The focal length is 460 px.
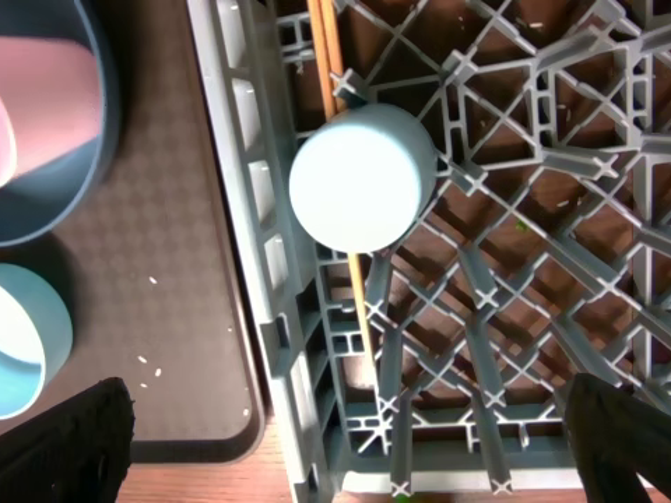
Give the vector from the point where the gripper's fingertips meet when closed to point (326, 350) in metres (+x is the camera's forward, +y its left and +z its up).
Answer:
(0.223, 0.007, -0.034)

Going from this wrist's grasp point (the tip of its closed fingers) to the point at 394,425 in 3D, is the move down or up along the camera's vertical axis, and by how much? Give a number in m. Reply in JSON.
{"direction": "down", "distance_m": 0.078}

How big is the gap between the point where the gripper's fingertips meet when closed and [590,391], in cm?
5.0

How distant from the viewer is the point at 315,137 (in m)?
0.188

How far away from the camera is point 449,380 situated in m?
0.300

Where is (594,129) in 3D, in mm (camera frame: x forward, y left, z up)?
(256, -148, 70)

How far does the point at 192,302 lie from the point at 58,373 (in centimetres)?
14.5

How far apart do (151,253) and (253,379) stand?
0.394 feet

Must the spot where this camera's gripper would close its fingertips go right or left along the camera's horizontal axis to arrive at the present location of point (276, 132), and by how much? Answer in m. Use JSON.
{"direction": "left", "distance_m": 0.033}

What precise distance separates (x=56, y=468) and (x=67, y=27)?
31.5cm

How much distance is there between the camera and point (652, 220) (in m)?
0.261

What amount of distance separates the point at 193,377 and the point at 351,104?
0.785 feet

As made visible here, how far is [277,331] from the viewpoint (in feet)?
0.778

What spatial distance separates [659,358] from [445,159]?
0.187 metres

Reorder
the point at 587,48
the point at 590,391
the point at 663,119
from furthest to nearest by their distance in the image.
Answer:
the point at 663,119
the point at 587,48
the point at 590,391

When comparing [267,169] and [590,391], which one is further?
[267,169]

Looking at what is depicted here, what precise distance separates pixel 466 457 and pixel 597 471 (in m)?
0.258

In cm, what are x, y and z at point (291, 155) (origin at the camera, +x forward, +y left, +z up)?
(27.1, 2.6, 5.7)

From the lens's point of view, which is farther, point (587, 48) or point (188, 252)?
point (188, 252)

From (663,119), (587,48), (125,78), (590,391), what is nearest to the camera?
(590,391)

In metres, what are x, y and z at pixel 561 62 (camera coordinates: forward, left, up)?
(0.233, -0.117, 0.099)

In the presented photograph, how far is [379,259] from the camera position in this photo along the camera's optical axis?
0.927 feet

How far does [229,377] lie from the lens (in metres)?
0.350

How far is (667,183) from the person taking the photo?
256 mm

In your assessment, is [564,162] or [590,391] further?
[564,162]

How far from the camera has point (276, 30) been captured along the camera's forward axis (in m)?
0.263

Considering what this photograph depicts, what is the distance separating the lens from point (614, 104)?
24.9 cm
